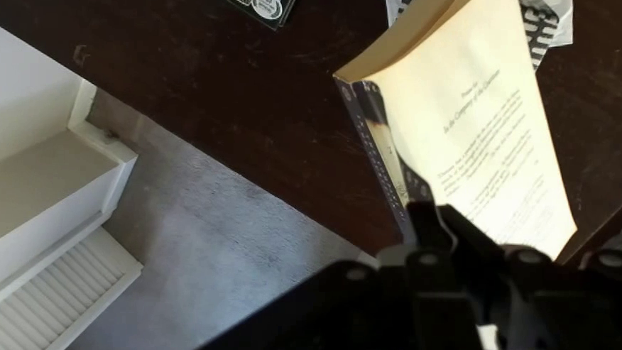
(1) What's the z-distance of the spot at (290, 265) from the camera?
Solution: roughly 200.0 cm
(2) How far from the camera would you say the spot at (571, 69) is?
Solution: roughly 61.0 cm
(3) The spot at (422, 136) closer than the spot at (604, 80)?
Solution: yes
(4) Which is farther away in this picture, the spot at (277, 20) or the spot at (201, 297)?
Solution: the spot at (201, 297)
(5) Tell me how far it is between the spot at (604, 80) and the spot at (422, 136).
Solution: roughly 52.4 cm
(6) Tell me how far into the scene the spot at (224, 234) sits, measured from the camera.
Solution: roughly 203.7 cm
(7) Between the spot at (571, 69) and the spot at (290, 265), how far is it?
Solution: roughly 151.9 cm
